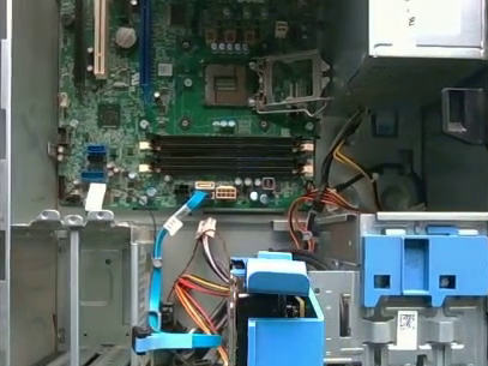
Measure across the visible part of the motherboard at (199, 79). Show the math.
Physical size ~ 24.8 cm
Edge pixels: (61, 74), (325, 85)
Size in pixels = sqrt((325 - 61)**2 + (85 - 74)**2) = 264 px
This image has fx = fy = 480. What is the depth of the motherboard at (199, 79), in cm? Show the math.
Depth = focal length * physical size / size in pixels = 480 * 24.8 / 264 = 45.1 cm
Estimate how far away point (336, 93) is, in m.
0.414
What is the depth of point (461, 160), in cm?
36.6
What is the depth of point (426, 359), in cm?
31.1
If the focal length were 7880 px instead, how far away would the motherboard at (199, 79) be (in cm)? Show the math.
Depth = focal length * physical size / size in pixels = 7880 * 24.8 / 264 = 740.2 cm
